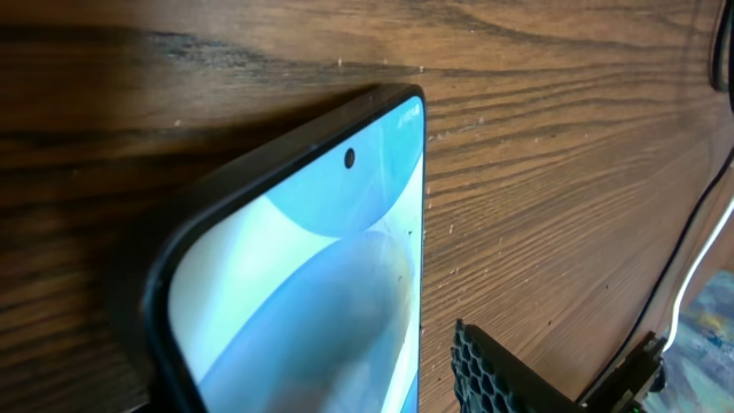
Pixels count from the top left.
depth reading for the phone ... 2 in
the phone horizontal side vs hand ... Left
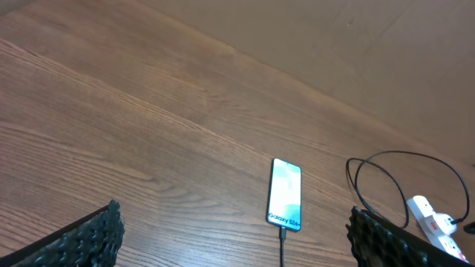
depth reading for the phone ... 20 in
the phone horizontal side vs hand ... Right
